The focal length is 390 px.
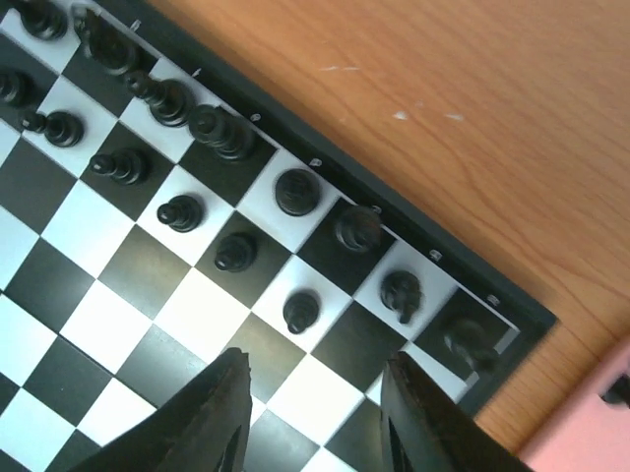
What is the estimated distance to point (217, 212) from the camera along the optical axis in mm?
164

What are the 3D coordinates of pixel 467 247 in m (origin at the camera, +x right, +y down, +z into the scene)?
(0.064, 0.005, 0.162)

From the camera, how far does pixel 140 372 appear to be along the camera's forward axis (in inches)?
6.78

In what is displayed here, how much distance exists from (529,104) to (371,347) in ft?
0.421

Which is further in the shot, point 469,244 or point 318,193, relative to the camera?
point 469,244

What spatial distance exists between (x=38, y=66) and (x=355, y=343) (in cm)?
18.0

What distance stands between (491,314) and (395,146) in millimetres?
84

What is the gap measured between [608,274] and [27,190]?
0.264m

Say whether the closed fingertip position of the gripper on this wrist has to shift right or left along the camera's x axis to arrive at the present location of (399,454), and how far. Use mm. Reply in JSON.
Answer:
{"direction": "right", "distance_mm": 17}

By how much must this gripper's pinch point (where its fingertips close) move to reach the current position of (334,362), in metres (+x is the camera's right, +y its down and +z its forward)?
(0.007, 0.022, 0.073)

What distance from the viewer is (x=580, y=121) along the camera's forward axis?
17.0cm

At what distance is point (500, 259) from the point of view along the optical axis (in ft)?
0.580

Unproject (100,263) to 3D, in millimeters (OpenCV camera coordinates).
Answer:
(-94, 12, 168)

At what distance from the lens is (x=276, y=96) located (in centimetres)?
17.5

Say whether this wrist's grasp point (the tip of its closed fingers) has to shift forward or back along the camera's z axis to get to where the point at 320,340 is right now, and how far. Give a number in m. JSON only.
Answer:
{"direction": "forward", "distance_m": 0.072}

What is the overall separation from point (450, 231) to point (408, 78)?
0.236 feet

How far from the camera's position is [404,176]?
0.176 metres

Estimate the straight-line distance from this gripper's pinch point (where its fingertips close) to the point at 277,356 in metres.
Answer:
0.078

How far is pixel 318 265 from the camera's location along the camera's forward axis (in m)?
0.164

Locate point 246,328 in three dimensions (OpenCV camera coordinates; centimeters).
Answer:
(-3.0, 4.1, 16.8)

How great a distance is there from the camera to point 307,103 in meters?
0.175

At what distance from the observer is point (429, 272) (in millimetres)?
162

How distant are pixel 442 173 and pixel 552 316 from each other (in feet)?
0.253
